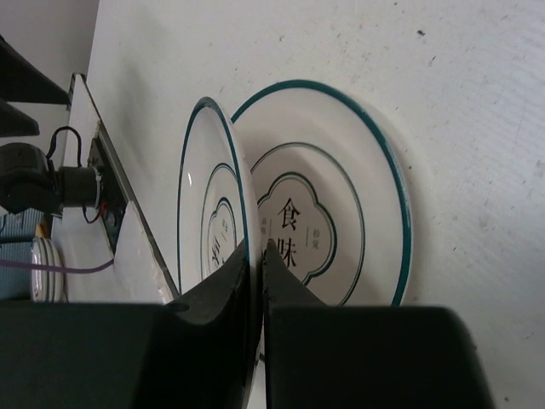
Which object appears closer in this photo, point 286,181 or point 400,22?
point 400,22

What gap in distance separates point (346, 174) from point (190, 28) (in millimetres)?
245

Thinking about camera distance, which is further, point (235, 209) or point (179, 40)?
point (179, 40)

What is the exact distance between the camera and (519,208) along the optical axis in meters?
0.131

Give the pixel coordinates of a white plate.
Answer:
(209, 204)

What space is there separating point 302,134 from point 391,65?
6.4 cm

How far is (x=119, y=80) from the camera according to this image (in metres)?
0.490

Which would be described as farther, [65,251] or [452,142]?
[65,251]

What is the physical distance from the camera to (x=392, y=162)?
0.549 ft

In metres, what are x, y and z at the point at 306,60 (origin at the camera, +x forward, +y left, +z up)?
(0.214, -0.021, 0.096)

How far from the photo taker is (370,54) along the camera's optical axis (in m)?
0.179

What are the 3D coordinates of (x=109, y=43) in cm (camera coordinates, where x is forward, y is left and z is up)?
(52.4, 26.0, 26.3)

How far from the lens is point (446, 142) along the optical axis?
151 millimetres

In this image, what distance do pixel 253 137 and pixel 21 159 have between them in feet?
1.207

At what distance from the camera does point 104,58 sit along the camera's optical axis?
0.545 meters

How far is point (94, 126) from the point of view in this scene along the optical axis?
583mm

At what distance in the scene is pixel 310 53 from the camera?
0.211 meters

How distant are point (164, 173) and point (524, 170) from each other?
1.091 ft
